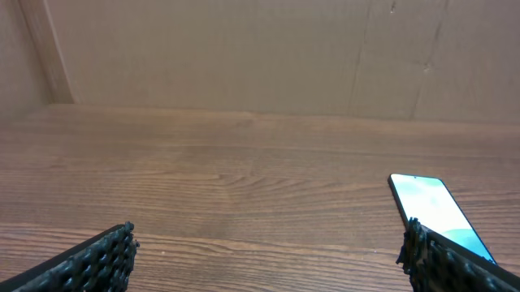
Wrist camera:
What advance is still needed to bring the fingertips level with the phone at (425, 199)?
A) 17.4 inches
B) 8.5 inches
B) 8.5 inches
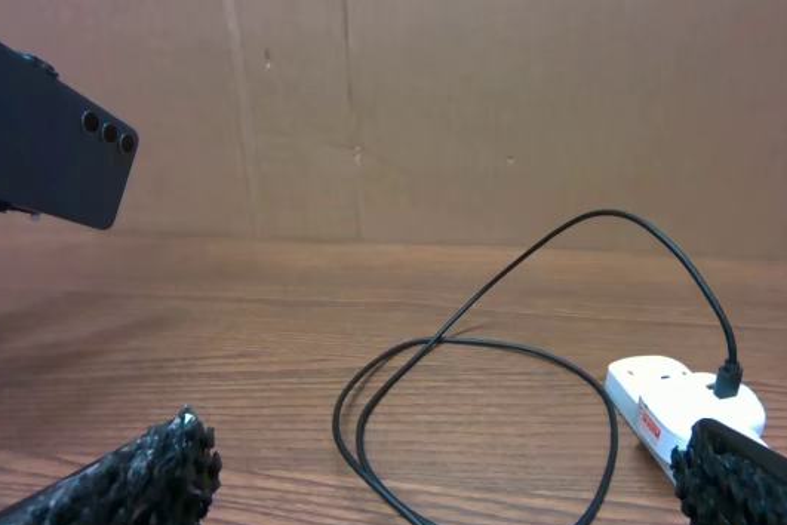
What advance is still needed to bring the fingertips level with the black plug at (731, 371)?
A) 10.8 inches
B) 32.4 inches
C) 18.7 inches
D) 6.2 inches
D) 6.2 inches
